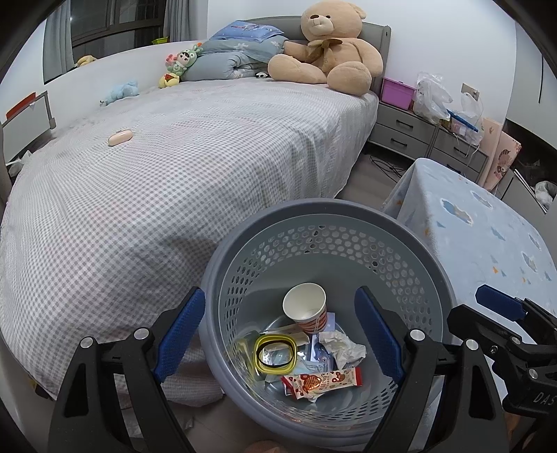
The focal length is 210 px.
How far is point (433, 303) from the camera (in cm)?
19.4
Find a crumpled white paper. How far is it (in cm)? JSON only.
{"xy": [343, 347], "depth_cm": 32.2}
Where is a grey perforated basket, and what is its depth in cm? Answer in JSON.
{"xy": [323, 216], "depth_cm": 27.4}
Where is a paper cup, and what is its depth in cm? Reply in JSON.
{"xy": [306, 308], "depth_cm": 32.9}
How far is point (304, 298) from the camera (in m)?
0.34
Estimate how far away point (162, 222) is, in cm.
17.8
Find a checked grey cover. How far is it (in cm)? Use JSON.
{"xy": [167, 167], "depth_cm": 21.2}
